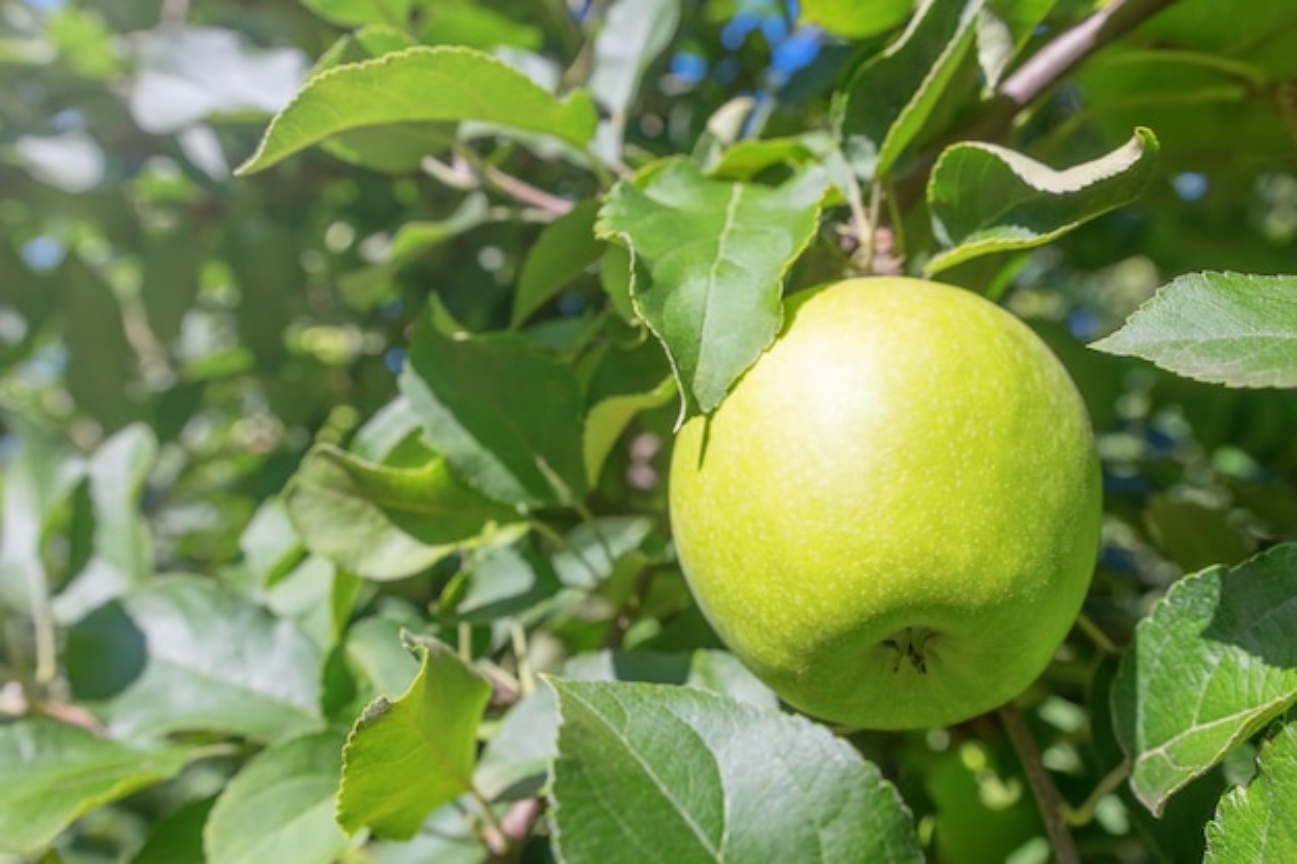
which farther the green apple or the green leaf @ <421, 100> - the green leaf
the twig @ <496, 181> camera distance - 447mm
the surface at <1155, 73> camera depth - 434mm
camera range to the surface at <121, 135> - 598mm
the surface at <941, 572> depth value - 311mm
